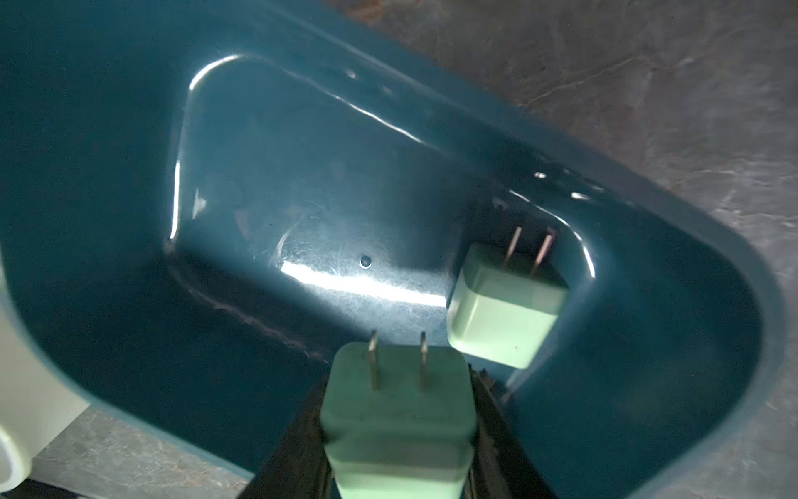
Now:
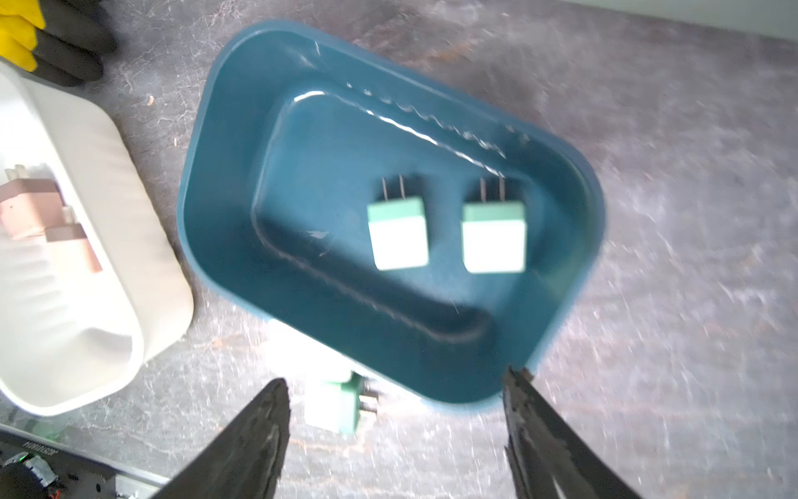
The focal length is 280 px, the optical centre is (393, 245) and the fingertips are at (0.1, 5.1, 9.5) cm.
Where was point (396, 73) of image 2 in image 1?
[372, 58]
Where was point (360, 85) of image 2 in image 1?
[314, 57]
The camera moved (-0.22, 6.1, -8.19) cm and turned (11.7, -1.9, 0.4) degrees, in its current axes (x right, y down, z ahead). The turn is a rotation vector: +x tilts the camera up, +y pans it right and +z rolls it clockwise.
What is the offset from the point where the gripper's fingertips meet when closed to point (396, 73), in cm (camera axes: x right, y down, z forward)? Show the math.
Same point in image 1: (372, 58)
Lens distortion: small, but non-square pixels can throw off triangulation
Depth by eye ≈ 15.2 cm
Right of the camera ≈ 0.2 cm
Down from the camera ≈ -8.7 cm
From the fingertips = (right, down, depth) - fingertips = (0.2, -8.7, 15.2) - (0.1, 5.1, 9.5) = (0.1, -13.8, 5.7) cm
Between the fingers? no
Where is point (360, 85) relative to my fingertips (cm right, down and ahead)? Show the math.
Same point in image 1: (314, 57)
Lens distortion: small, but non-square pixels can throw off triangulation
Depth by eye ≈ 19.9 cm
Right of the camera ≈ -2.4 cm
Down from the camera ≈ -10.6 cm
From the fingertips = (right, down, depth) - fingertips = (-2.4, -10.6, 19.9) - (0.1, 5.1, 9.5) = (-2.5, -15.7, 10.4) cm
Between the fingers? no
